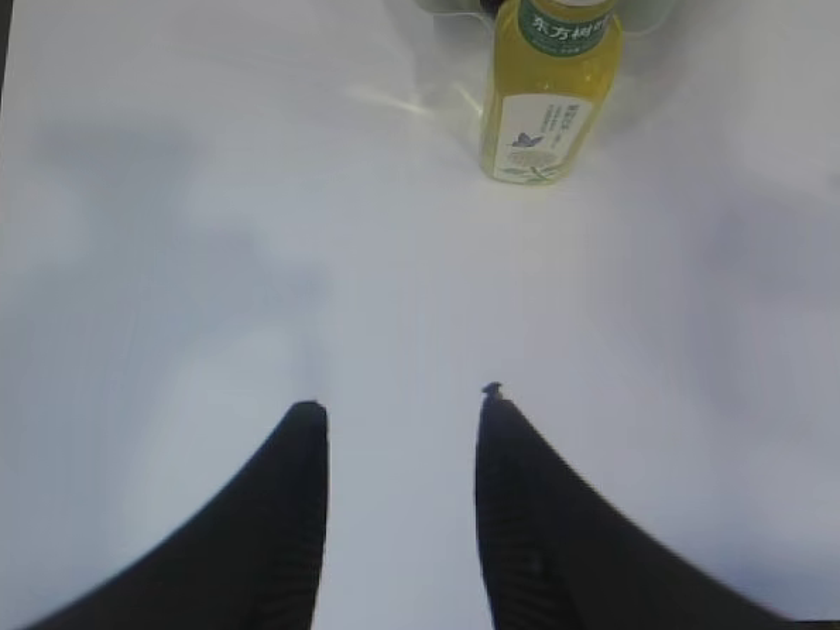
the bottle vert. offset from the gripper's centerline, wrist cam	5.8 cm up.
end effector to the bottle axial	22.3 cm.
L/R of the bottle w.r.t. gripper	Right.
